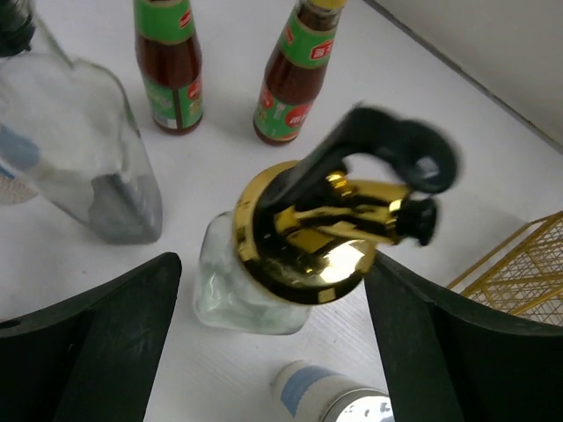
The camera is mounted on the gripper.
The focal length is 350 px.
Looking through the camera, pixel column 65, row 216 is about 12.4 inches away.
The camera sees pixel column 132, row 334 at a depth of 4.1 inches.
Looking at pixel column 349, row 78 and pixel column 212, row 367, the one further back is pixel column 349, row 78.
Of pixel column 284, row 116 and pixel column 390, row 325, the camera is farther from pixel column 284, row 116.
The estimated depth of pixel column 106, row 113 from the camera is 6.3 inches.
